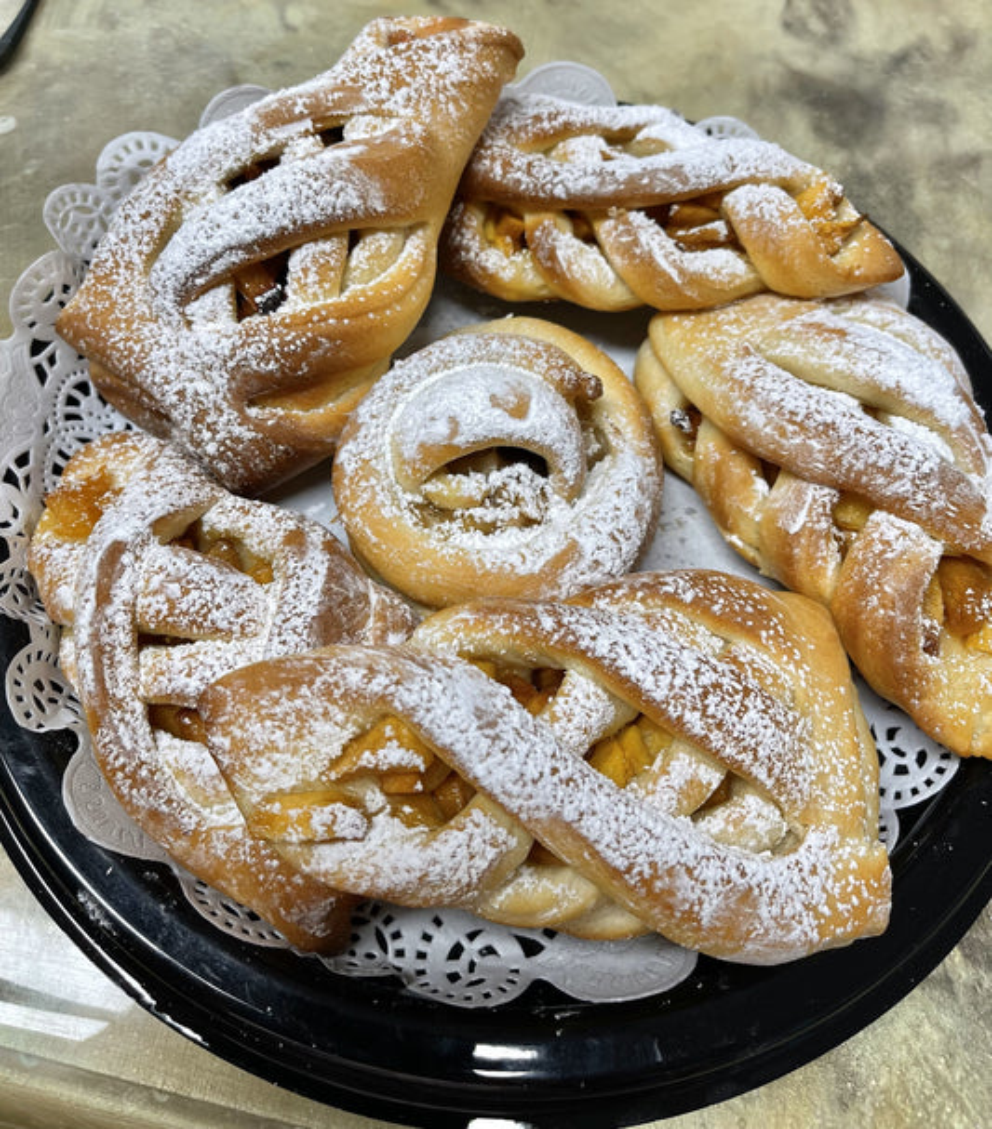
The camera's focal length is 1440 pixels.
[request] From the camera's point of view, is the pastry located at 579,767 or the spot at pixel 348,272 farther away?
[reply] The spot at pixel 348,272.
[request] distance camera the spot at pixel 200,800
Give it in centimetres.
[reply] 35.9 centimetres.
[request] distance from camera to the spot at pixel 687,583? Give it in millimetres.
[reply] 375 millimetres.
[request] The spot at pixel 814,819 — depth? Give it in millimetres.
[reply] 356 millimetres.
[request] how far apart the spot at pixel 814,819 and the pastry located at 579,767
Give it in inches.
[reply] 2.5 inches.
